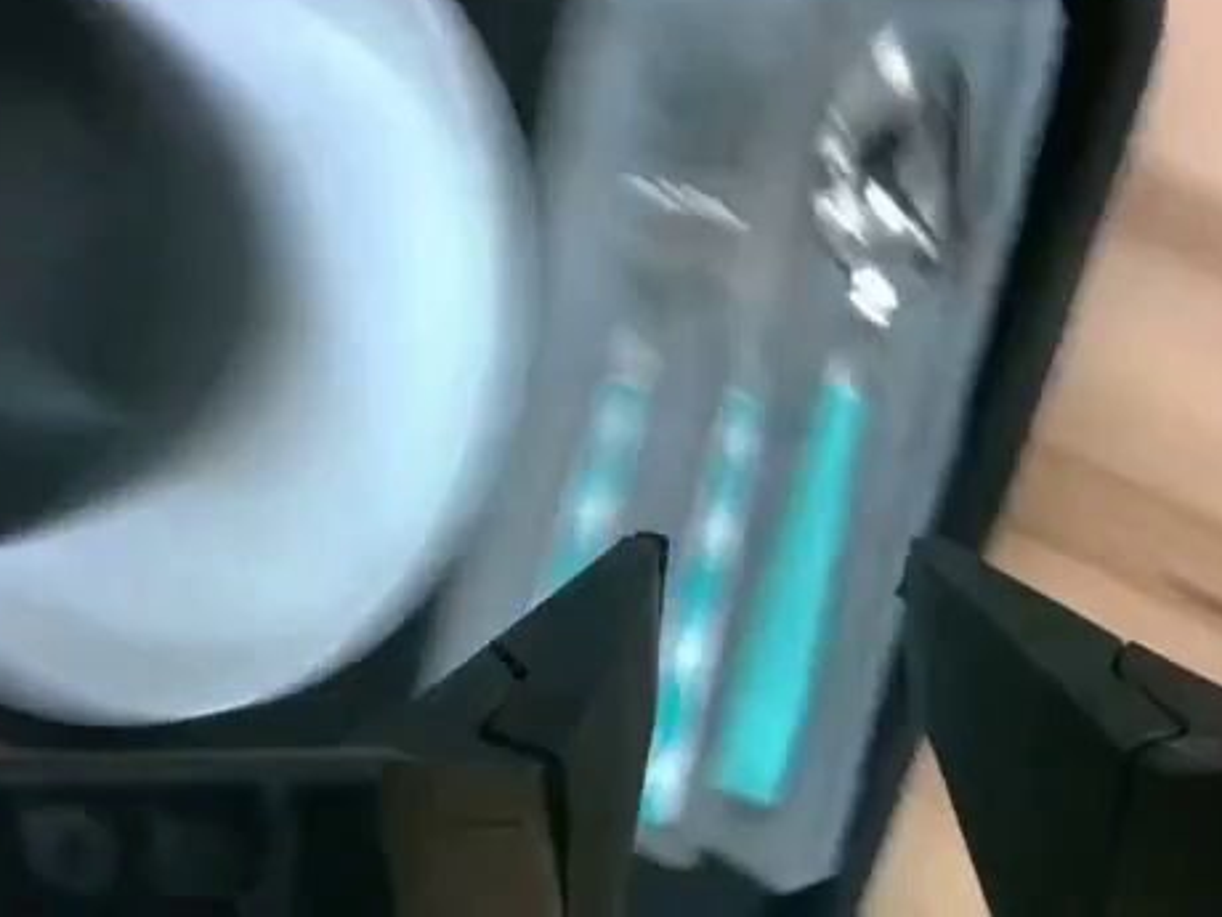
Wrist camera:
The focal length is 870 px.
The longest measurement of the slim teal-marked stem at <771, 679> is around 11.3 centimeters.
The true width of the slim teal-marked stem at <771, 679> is 1.7 centimeters.
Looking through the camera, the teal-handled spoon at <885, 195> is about 20.7 centimeters away.
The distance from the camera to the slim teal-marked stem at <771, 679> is 22.1 centimeters.
